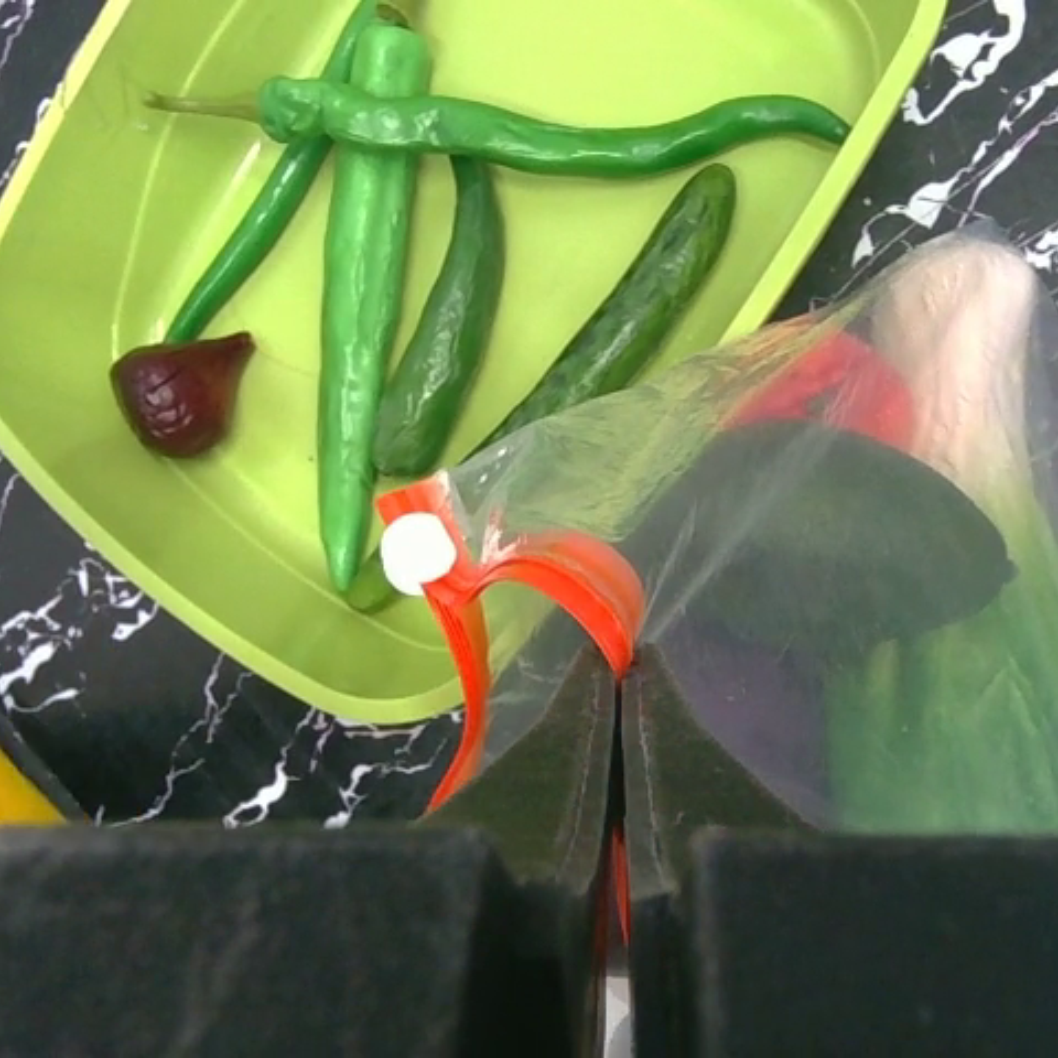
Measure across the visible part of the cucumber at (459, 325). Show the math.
Real size: about 2.8 cm
Edge pixels: (422, 314), (490, 334)
Apparent size = sqrt((490 - 422)^2 + (334 - 314)^2) = 71 px
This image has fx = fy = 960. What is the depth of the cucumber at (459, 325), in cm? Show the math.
Depth = focal length * real size / apparent size = 960 * 2.8 / 71 = 37.9 cm
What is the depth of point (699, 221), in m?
0.366
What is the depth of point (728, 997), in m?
0.031
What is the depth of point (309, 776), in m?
0.419
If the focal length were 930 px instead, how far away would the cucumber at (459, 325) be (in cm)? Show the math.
Depth = focal length * real size / apparent size = 930 * 2.8 / 71 = 36.7 cm
